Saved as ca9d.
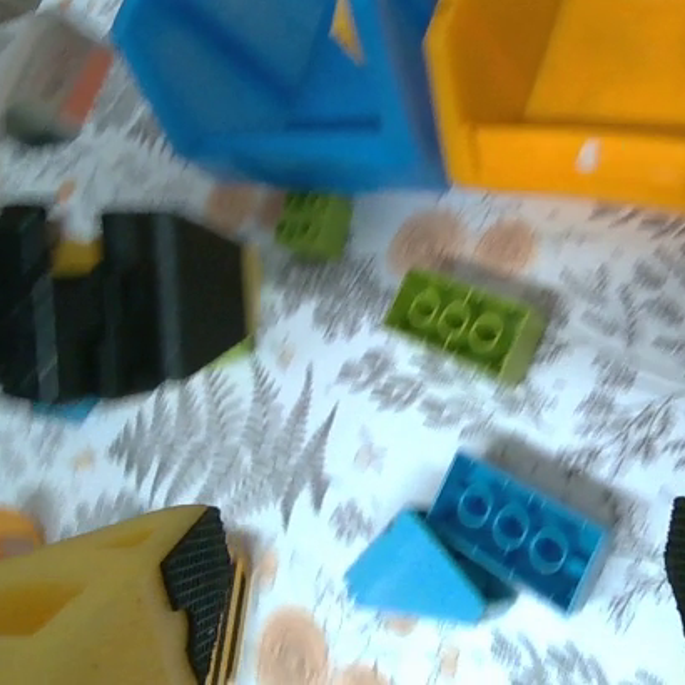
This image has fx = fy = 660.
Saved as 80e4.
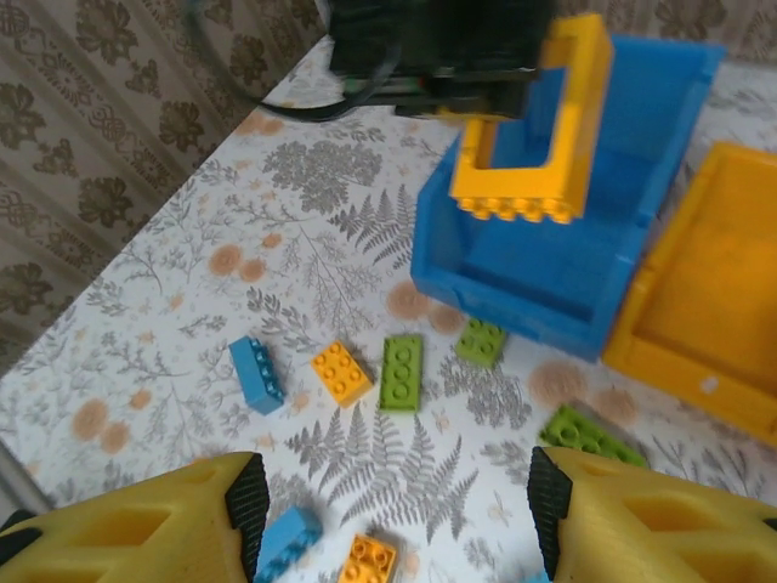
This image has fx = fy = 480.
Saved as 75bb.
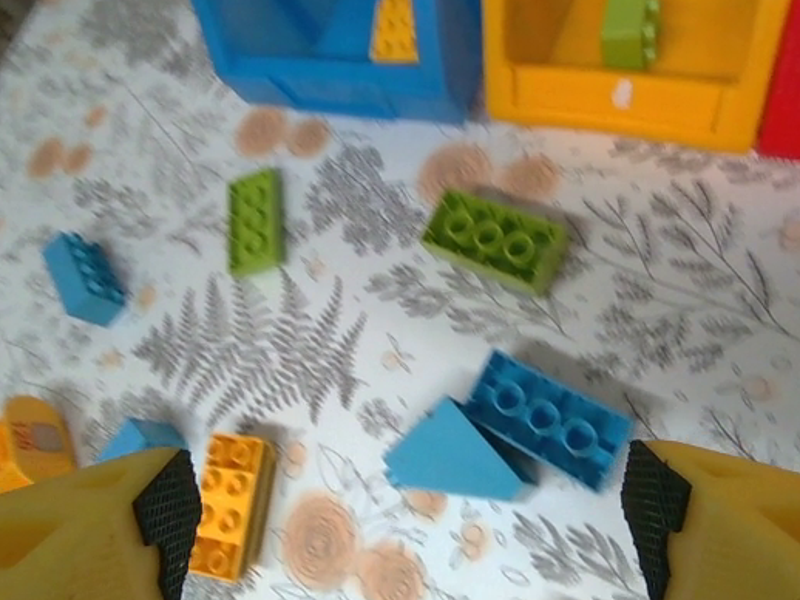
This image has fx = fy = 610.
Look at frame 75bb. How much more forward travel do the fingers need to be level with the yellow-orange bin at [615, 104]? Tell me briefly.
Estimated 8 inches.
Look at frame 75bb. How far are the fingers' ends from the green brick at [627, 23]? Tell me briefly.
I'd put it at 10 inches.
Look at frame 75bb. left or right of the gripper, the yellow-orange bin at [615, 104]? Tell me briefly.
For the yellow-orange bin at [615, 104], it's right.
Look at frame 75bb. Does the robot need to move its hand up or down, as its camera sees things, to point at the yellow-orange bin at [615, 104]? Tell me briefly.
Up.
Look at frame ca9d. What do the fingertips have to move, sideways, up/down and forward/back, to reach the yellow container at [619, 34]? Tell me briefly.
I'd say 3 inches right, 2 inches up and 10 inches forward.
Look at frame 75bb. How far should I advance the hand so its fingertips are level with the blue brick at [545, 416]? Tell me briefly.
That'd be 5 inches.
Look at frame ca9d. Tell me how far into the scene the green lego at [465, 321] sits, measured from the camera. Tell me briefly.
11 inches, roughly.
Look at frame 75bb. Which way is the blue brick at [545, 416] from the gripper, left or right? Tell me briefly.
right
